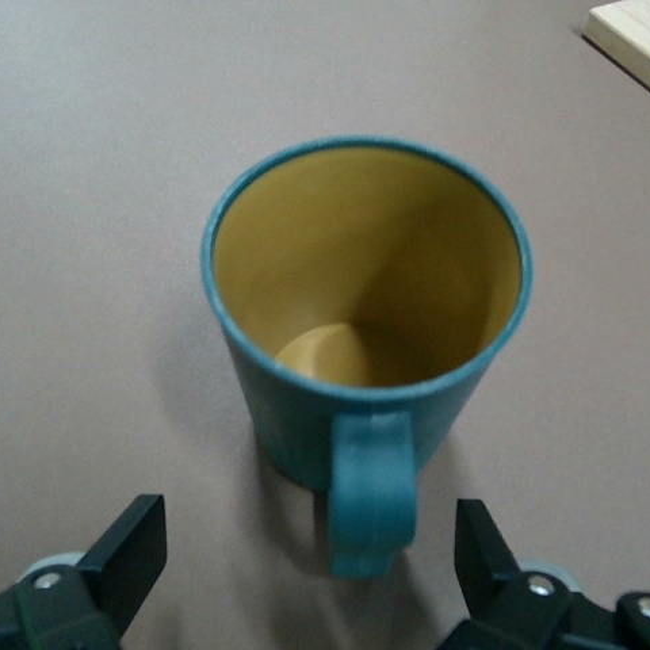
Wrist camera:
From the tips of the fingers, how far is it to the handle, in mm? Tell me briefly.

63 mm.

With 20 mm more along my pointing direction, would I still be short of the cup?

Yep

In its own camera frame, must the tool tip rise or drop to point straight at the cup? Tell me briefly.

Up, in its own frame.

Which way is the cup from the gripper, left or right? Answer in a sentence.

It's right for the cup.

